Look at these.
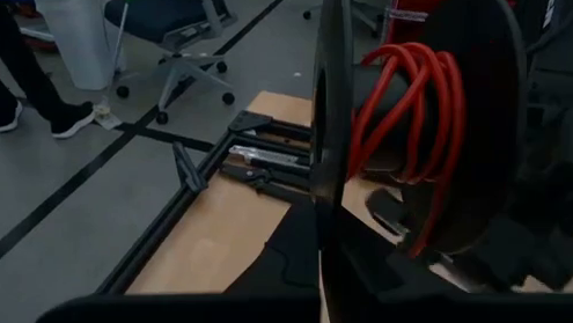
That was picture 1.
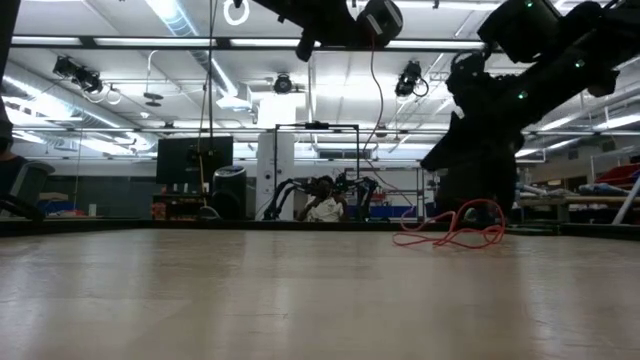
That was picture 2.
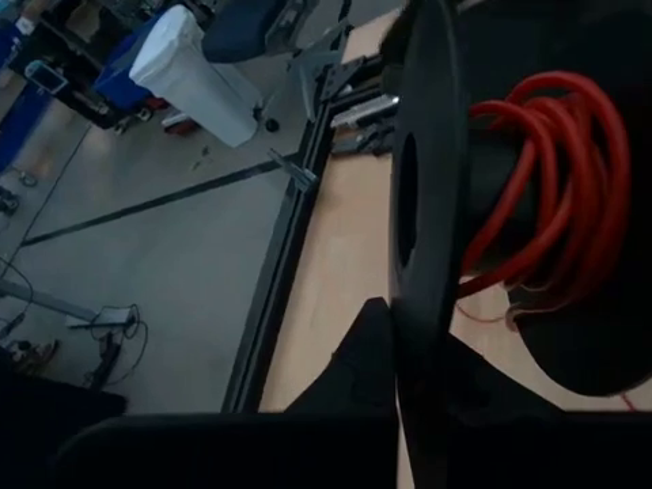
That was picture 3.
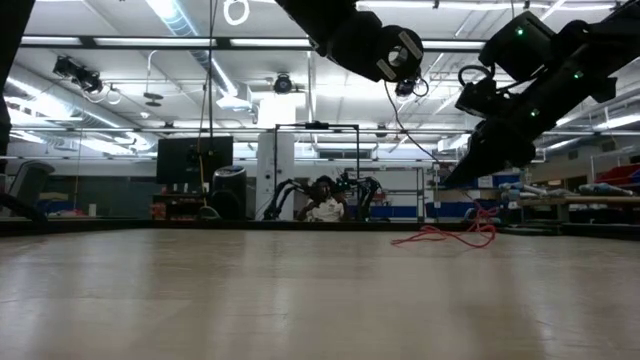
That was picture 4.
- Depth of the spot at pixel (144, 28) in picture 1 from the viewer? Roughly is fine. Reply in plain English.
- Estimated at 169 cm.
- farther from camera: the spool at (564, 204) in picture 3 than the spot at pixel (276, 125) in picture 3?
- no
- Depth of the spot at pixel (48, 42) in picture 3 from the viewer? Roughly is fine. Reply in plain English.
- About 323 cm from the camera.
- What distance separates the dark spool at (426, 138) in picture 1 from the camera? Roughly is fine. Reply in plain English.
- 10 cm or so.
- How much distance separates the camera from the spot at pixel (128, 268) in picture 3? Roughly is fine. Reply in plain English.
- Roughly 265 cm from the viewpoint.
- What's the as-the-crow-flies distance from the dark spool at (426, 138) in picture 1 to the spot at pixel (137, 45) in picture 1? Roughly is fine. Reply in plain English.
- ~286 cm
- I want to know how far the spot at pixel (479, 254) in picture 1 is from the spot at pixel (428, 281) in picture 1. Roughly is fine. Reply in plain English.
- Approximately 20 cm.
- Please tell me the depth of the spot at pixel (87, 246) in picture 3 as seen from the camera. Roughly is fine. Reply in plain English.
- Somewhere near 321 cm.
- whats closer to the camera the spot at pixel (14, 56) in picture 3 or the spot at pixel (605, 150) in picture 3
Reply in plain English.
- The spot at pixel (605, 150) in picture 3 sits closer.
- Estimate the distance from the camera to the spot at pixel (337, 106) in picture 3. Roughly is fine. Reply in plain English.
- Somewhere near 56 cm.
